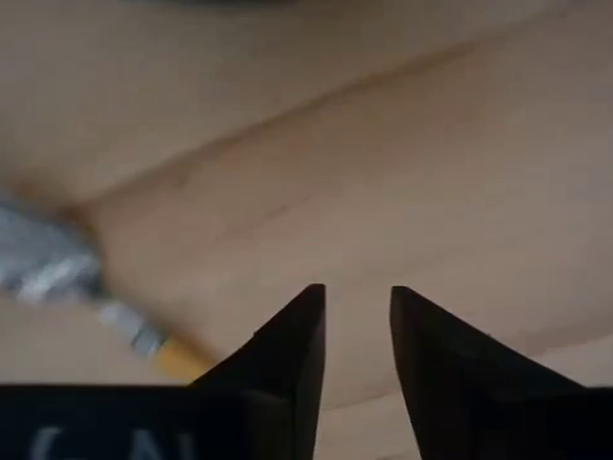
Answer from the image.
- At what distance from the camera does the spot at pixel (x=158, y=349) appear? Reply in plain English.
- Roughly 7.6 inches from the viewpoint.
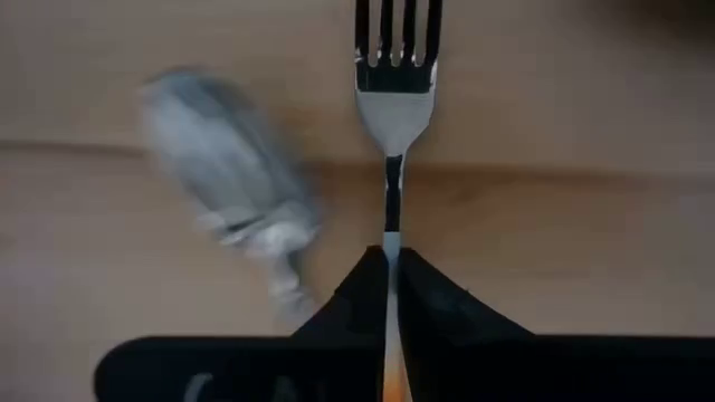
- At what distance from the camera does the spot at pixel (x=613, y=191) appear? Reply in plain English.
- Roughly 4.3 inches from the viewpoint.
